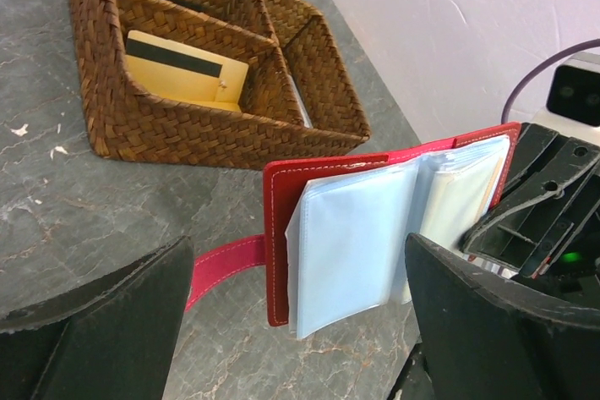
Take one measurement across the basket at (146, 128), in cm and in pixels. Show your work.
Real size ≈ 27.0 cm
Edges: (80, 81), (349, 81)
Apparent size = 349 − 80 = 269 px
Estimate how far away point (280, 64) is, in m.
0.342
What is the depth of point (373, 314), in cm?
40.0
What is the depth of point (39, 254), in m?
0.219
